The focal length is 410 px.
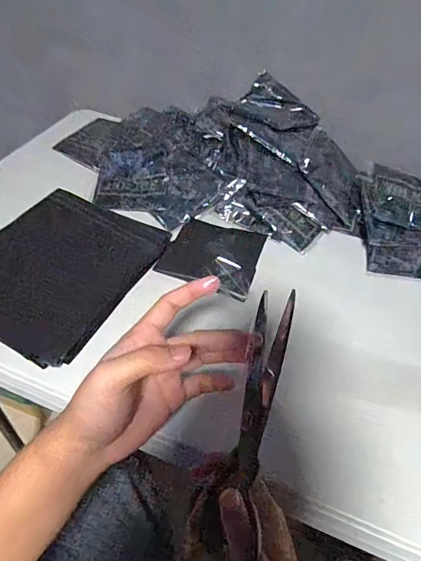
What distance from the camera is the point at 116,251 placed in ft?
1.926

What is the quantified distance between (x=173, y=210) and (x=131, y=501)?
1.464 feet

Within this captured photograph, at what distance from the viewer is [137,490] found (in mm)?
619

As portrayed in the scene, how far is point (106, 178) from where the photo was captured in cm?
70.2

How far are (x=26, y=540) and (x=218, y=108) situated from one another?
0.665 meters

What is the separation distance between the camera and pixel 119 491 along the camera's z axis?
604 millimetres

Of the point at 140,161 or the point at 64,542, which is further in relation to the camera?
the point at 140,161

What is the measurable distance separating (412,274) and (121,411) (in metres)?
0.506

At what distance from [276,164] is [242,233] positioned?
0.393 ft

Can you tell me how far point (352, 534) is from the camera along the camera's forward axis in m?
0.423

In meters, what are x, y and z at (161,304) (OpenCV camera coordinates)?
(-0.041, 0.021, 0.349)

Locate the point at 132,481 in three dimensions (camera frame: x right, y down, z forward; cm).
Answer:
(-12.0, 30.8, 62.8)

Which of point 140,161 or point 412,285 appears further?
point 140,161

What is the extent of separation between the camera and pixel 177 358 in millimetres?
299

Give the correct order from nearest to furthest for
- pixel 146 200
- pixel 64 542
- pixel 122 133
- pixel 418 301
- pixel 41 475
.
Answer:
pixel 41 475, pixel 64 542, pixel 418 301, pixel 146 200, pixel 122 133

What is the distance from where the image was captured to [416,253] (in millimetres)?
627

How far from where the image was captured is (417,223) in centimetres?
62.9

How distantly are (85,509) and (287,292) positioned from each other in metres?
0.402

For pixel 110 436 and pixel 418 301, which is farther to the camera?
pixel 418 301

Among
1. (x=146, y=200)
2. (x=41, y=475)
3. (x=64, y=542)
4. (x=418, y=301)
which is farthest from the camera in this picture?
(x=146, y=200)

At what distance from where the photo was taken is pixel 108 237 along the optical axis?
0.597 metres

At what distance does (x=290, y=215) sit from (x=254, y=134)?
141 millimetres

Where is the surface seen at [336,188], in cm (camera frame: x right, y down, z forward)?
(20.4, -14.9, 66.4)
